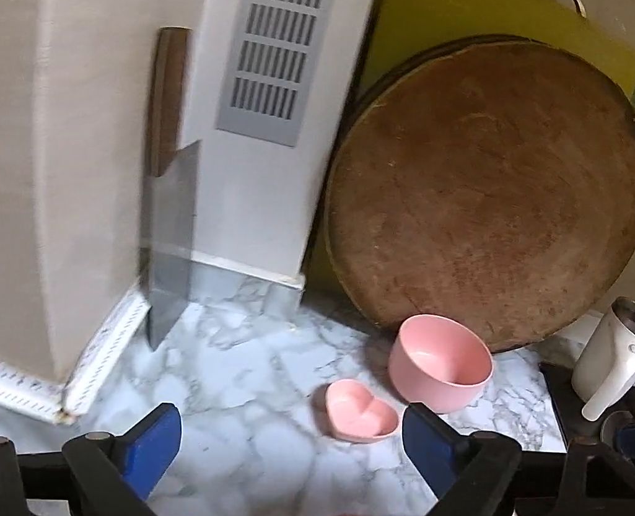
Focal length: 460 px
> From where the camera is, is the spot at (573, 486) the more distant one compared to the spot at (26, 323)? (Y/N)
N
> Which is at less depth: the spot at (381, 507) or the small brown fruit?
I don't see any small brown fruit in this image.
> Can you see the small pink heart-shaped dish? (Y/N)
Y
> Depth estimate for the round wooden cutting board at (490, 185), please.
about 43.7 centimetres
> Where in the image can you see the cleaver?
(170, 235)
